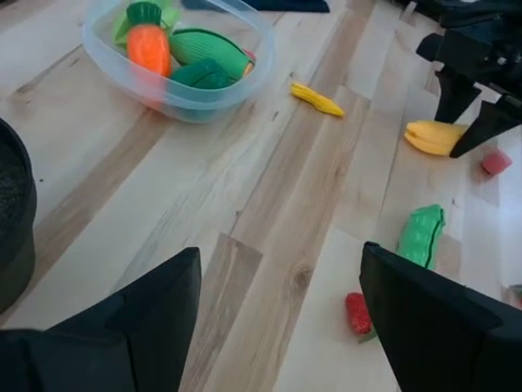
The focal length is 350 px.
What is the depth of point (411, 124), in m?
0.407
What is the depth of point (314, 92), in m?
0.421
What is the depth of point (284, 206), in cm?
32.3
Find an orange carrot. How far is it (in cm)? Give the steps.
Location: (149, 46)
Edges: (126, 39), (168, 39)
Apparent size = 168 - 126 = 42 px
Physical size: about 3.7 cm
Depth = focal length * physical size / apparent size = 350 * 3.7 / 42 = 30.8 cm
